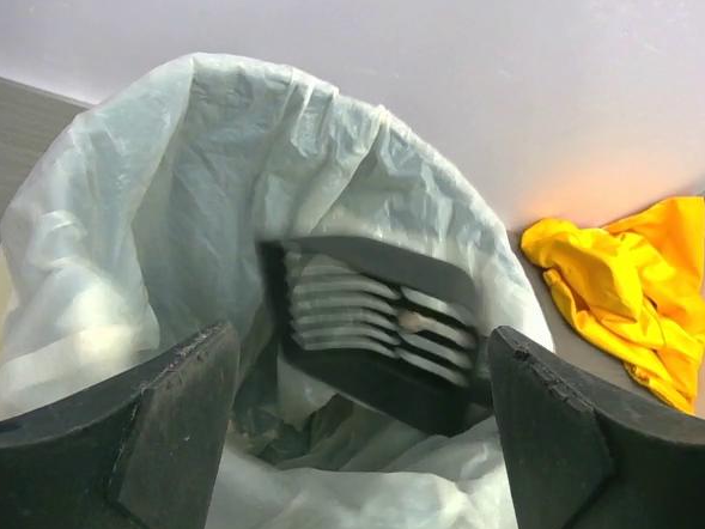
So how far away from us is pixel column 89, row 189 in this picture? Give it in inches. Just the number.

6.9

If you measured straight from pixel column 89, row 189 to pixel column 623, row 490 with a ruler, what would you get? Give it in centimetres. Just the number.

17.4

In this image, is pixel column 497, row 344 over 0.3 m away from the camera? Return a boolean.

false

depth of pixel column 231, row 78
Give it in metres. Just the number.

0.244

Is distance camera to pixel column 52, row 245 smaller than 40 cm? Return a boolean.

true

